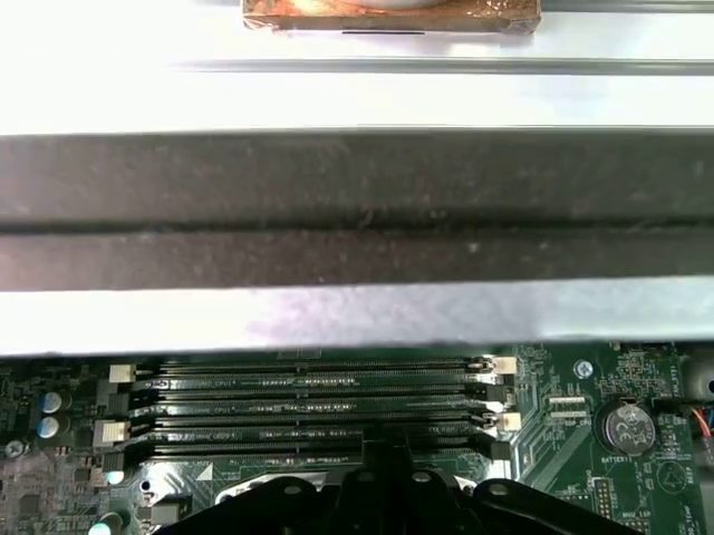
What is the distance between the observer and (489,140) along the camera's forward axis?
3.8cm

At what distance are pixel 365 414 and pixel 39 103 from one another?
221mm

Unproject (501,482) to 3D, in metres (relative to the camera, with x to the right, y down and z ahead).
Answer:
(0.030, 0.043, 0.091)

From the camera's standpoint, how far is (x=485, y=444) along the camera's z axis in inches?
6.46

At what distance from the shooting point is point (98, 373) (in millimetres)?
176

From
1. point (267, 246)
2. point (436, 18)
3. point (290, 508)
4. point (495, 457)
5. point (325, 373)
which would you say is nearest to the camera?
point (267, 246)

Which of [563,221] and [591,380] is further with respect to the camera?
[591,380]

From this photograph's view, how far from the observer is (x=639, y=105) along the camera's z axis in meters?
0.235

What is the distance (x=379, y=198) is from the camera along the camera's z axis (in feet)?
0.120

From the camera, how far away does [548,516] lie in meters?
0.078

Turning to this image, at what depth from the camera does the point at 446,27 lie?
0.767 ft

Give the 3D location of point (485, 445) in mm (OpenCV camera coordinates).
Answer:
(48, 64, 164)

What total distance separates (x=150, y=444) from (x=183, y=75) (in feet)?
0.585

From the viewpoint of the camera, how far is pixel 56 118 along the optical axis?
219mm

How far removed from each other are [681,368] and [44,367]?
26.5 cm

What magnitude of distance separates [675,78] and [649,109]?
0.024 m

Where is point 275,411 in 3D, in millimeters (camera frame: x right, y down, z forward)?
(-32, 55, 175)

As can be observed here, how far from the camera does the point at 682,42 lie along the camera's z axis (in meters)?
0.241

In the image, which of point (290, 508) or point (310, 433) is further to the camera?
point (310, 433)

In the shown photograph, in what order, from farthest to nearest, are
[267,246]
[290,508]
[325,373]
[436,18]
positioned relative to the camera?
[436,18], [325,373], [290,508], [267,246]

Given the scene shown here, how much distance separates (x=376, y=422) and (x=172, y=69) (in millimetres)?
201

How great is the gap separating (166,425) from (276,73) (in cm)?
17.7

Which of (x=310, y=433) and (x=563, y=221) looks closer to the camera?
(x=563, y=221)
